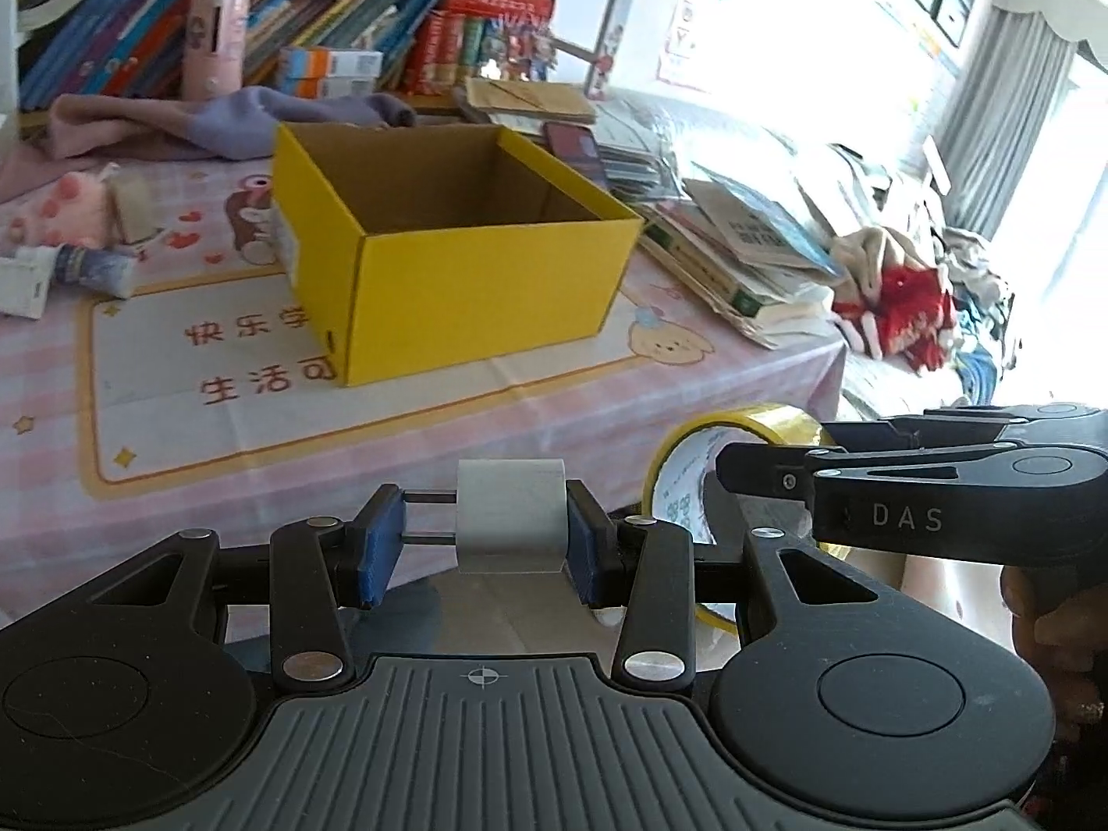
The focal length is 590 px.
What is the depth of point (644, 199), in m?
0.73
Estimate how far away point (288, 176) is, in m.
0.44
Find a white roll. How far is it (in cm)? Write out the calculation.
Position in the image: (512, 512)
Edge pixels: (511, 459), (511, 571)
Size in pixels = 571 - 459 = 112 px
Actual size ~ 2.7 cm
Depth = focal length * actual size / size in pixels = 590 * 2.7 / 112 = 14.2 cm
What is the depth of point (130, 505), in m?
0.28
